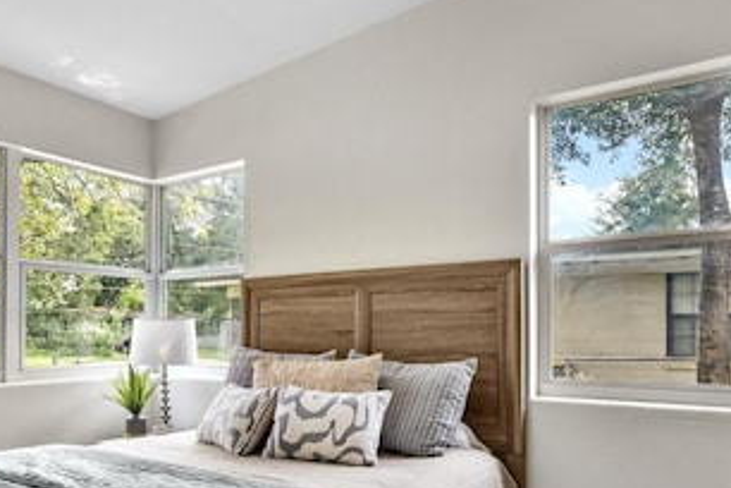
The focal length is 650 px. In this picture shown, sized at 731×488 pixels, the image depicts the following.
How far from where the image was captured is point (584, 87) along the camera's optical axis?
290 cm

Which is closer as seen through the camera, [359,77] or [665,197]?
[665,197]

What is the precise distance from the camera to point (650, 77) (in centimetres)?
276

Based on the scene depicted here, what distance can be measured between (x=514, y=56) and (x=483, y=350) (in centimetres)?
133

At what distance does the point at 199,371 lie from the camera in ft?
13.5

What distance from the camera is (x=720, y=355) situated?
2.54 meters

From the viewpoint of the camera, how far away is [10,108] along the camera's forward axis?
365 centimetres

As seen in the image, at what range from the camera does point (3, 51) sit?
346cm

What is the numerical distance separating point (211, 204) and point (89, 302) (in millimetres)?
992

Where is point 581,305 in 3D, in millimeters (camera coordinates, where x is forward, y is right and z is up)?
(2872, 943, -282)

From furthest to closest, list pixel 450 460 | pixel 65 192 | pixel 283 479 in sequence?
pixel 65 192 > pixel 450 460 > pixel 283 479

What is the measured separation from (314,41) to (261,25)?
33 centimetres

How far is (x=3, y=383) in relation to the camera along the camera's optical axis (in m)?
3.49

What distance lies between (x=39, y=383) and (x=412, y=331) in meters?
2.17

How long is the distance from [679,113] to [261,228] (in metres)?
2.23

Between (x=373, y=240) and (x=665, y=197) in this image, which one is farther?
(x=373, y=240)

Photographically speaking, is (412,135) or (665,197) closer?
(665,197)

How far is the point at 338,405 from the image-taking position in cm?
253

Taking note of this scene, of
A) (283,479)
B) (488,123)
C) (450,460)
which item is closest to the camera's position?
(283,479)

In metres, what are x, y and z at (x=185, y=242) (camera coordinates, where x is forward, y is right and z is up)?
(4.42, -1.23, -0.01)

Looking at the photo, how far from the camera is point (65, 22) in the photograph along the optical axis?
326 cm

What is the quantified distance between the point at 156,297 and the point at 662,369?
3.24 m

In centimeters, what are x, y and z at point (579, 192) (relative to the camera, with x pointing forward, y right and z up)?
(296, 94, 21)
